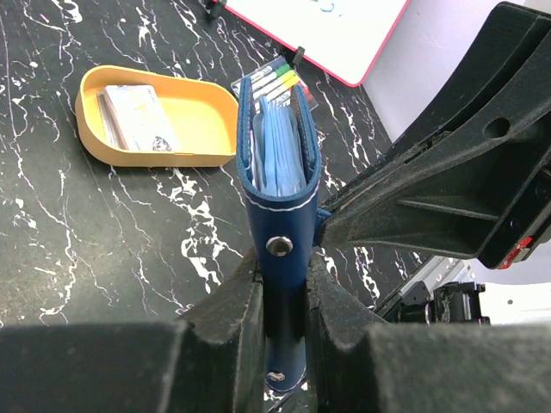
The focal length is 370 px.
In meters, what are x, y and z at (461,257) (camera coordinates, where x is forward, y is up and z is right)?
(0.169, -0.024, 0.087)

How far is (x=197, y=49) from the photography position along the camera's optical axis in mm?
540

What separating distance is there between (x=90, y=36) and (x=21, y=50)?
7.9 cm

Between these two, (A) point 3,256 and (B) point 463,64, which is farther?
(A) point 3,256

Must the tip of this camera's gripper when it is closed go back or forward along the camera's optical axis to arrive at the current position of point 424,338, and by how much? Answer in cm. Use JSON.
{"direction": "back", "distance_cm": 11.0}

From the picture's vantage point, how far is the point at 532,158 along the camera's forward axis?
0.468 ft

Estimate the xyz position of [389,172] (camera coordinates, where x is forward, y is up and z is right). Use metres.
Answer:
(0.150, 0.014, 0.047)

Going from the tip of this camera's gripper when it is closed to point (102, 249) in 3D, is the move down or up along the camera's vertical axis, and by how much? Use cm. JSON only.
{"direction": "down", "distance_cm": 2.4}

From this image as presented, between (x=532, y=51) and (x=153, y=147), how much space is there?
0.362 m

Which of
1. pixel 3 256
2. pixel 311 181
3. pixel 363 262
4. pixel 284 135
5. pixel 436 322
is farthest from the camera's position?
pixel 363 262

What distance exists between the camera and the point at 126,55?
466mm

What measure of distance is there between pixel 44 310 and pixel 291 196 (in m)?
0.327

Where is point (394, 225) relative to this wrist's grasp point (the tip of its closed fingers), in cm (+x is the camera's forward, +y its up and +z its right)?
(1.0, 1.1, 4.7)

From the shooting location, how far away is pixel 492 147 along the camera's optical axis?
13.6 centimetres

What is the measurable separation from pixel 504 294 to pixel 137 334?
54.8 centimetres

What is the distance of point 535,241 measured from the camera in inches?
6.37

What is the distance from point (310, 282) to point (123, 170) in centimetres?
35.4

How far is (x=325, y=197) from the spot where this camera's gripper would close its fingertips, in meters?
0.452

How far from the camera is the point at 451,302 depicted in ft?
1.671

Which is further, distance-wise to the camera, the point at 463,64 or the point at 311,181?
the point at 463,64

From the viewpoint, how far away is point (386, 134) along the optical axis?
781 millimetres

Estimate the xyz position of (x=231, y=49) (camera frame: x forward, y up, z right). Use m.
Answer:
(0.582, 0.244, -0.068)

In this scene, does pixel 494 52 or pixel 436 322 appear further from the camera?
pixel 436 322

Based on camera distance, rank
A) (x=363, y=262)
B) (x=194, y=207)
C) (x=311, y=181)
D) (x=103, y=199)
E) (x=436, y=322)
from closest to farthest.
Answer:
1. (x=311, y=181)
2. (x=103, y=199)
3. (x=194, y=207)
4. (x=436, y=322)
5. (x=363, y=262)

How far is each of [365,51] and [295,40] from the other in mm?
140

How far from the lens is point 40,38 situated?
1.340ft

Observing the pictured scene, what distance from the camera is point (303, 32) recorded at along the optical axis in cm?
62.8
